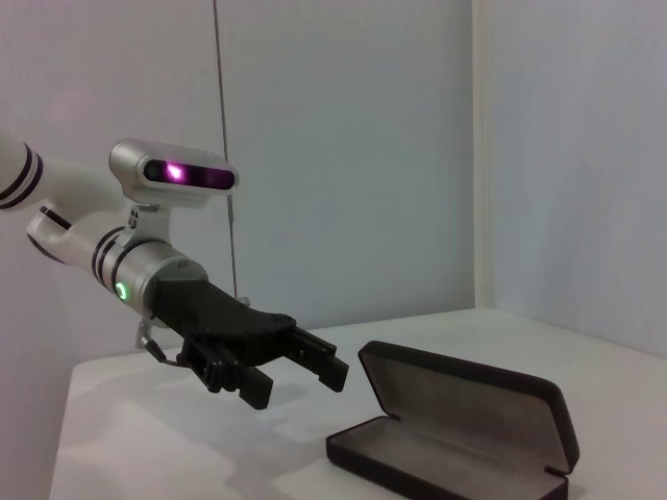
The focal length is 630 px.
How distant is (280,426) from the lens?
0.55 metres

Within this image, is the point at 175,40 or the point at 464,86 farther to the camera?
the point at 464,86

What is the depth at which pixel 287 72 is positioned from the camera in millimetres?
786

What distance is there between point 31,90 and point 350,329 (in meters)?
0.48

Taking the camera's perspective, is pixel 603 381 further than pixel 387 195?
No

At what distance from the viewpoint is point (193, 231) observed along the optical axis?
0.78m

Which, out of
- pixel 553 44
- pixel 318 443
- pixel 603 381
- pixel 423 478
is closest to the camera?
pixel 423 478

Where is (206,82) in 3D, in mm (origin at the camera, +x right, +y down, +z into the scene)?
(-157, -199, 747)

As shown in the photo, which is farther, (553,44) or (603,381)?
(553,44)

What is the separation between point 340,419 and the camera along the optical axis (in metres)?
0.56

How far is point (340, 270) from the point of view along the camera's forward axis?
2.880 ft

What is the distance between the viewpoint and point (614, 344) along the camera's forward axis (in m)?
0.73

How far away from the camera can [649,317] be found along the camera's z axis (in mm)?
681

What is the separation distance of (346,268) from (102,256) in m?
0.45

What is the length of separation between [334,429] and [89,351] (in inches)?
14.35

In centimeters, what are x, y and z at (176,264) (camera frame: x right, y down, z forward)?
(-12.0, 0.9, 46.2)

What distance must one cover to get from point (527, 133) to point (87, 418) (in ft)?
2.01

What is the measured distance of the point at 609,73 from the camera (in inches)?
27.12

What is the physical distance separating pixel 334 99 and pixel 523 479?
0.55 meters

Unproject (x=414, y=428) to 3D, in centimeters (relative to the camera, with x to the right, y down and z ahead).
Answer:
(5.6, 13.6, 48.6)

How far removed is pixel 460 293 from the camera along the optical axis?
974 mm

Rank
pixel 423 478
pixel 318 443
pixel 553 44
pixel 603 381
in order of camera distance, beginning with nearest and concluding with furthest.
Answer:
pixel 423 478
pixel 318 443
pixel 603 381
pixel 553 44

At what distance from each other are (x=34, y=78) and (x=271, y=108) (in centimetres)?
26.3
